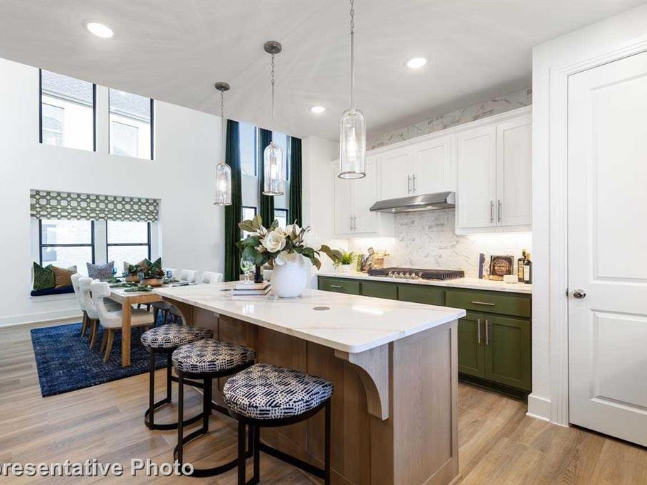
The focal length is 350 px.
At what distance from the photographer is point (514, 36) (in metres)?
2.44

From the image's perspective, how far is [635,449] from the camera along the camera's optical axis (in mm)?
2139

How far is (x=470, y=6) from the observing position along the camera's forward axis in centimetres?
213

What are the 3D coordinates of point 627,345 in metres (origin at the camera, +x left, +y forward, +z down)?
(-1.83, 2.18, 0.62)

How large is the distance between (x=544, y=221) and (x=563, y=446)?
142 centimetres

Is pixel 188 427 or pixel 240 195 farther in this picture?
pixel 240 195

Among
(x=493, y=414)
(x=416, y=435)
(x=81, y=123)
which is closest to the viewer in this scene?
(x=416, y=435)

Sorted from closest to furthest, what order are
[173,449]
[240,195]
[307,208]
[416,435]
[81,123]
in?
[416,435] → [173,449] → [307,208] → [81,123] → [240,195]

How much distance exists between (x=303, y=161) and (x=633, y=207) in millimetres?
3357

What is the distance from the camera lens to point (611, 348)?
2.24 m

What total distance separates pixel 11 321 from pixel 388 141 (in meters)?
6.07

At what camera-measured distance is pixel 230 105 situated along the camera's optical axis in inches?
139

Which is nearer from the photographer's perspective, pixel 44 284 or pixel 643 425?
pixel 643 425

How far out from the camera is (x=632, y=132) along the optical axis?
2.18m

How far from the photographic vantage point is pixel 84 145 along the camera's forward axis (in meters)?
5.76

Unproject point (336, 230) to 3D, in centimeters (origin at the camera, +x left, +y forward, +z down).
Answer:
(-16, 461, -17)

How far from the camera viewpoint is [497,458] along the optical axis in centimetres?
202

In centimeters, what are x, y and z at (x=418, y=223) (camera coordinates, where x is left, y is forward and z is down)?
(-110, 409, -22)

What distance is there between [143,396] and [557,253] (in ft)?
10.8

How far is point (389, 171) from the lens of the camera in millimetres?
3995

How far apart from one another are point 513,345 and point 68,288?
20.5ft

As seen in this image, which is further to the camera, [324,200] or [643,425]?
[324,200]

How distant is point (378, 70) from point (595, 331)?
2423 millimetres
